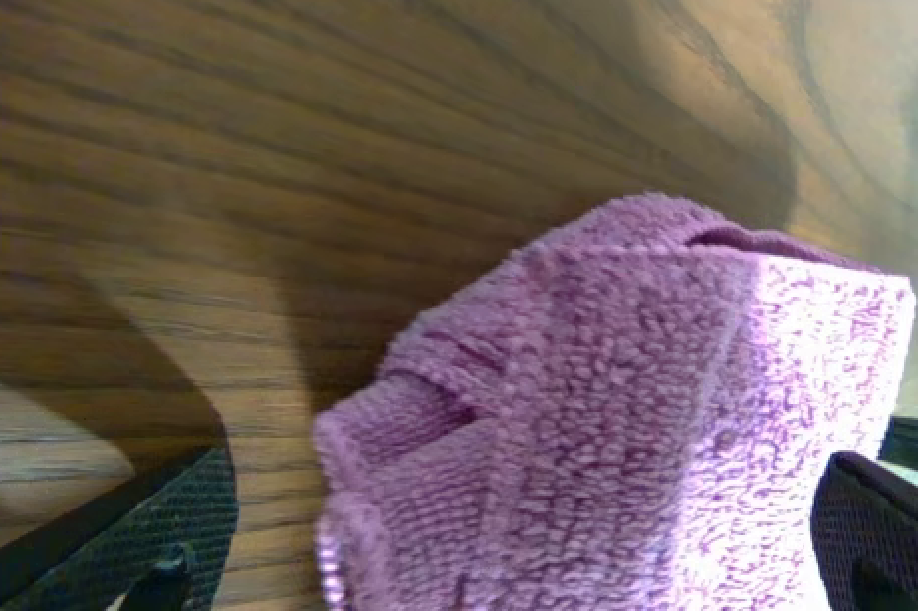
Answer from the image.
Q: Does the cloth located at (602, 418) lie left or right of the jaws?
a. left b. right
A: b.
